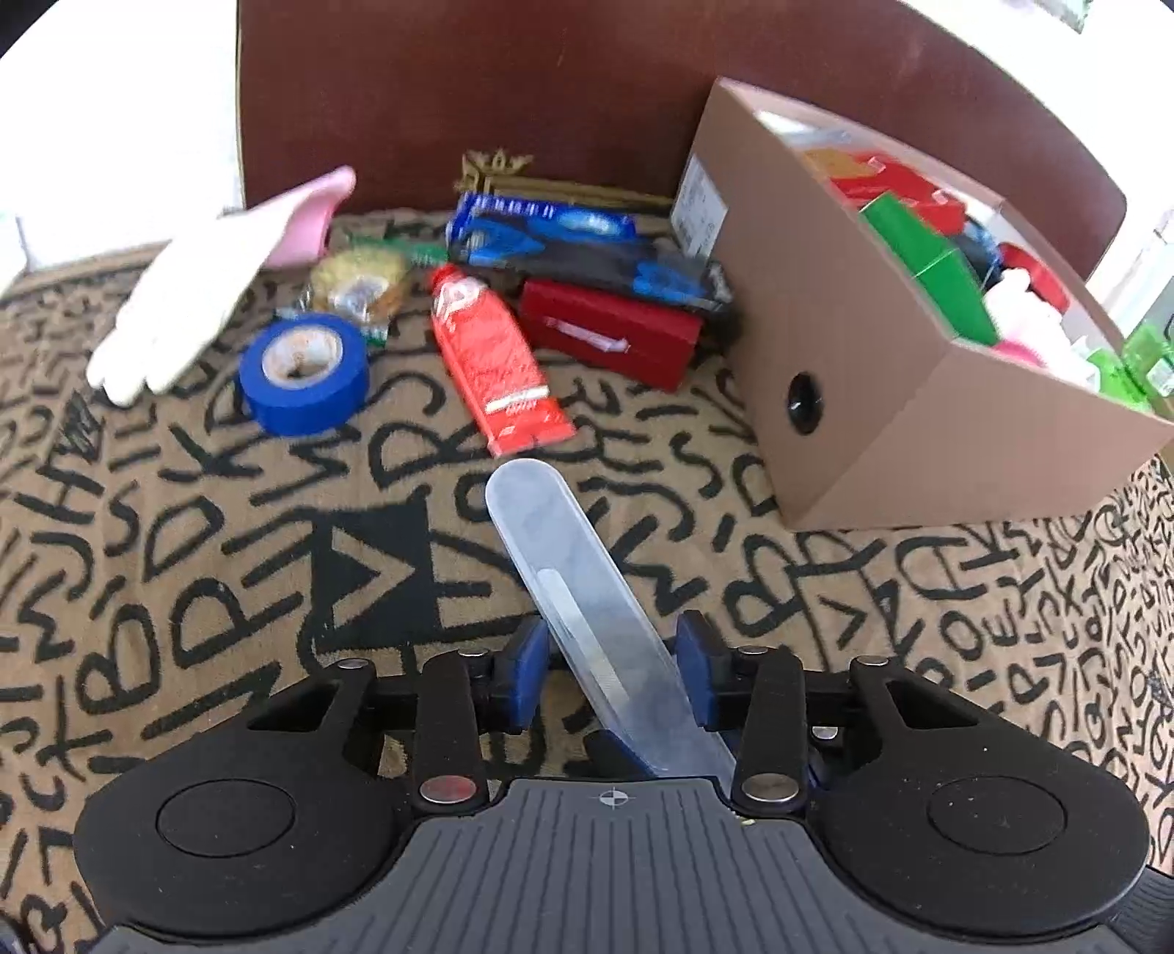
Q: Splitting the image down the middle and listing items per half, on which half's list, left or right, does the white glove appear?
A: left
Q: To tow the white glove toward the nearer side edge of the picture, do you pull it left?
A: yes
